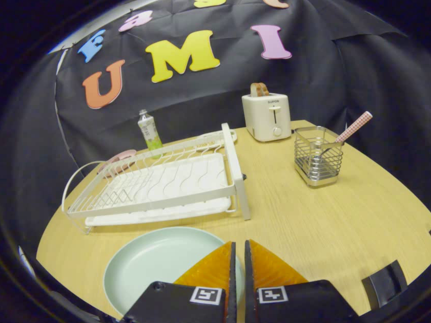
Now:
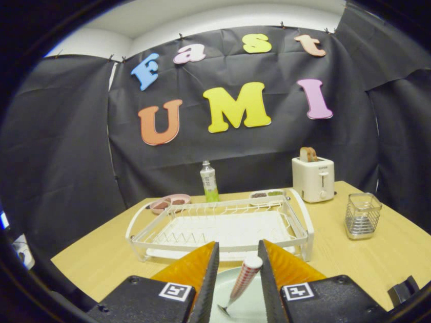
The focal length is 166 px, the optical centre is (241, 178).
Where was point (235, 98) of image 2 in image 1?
[179, 46]
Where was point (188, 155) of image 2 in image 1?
[133, 109]
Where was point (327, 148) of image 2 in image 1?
[285, 87]
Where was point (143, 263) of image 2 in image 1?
[88, 236]
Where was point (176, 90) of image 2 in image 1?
[119, 52]
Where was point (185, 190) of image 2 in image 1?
[133, 146]
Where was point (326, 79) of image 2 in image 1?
[286, 26]
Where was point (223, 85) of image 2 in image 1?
[167, 38]
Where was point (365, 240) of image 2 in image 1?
[326, 187]
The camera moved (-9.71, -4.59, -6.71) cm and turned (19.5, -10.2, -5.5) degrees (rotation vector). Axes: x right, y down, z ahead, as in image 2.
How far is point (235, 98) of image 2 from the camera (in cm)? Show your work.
In image 1: (179, 46)
Lens distortion: too large to triangulate
Depth ≈ 83.5 cm
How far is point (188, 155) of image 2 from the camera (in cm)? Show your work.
In image 1: (133, 109)
Lens distortion: too large to triangulate
Depth ≈ 89.4 cm
